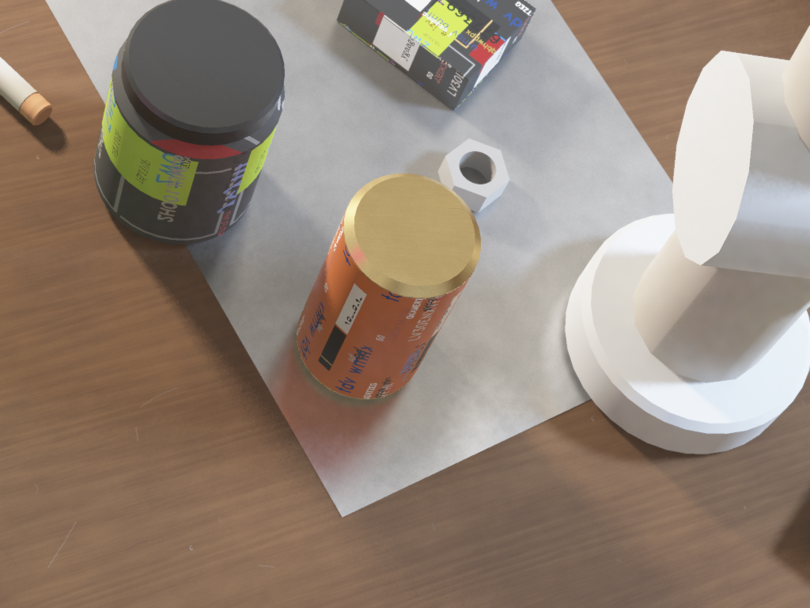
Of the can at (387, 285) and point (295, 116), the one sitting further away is point (295, 116).
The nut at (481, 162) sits 111 cm from the camera.
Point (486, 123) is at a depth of 113 cm.
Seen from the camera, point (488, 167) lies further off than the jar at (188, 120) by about 15 cm.
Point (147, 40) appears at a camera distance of 97 cm.
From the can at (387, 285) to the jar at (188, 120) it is 12 cm.
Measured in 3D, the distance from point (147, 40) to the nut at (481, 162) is 22 cm.
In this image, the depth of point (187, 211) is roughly 101 cm.
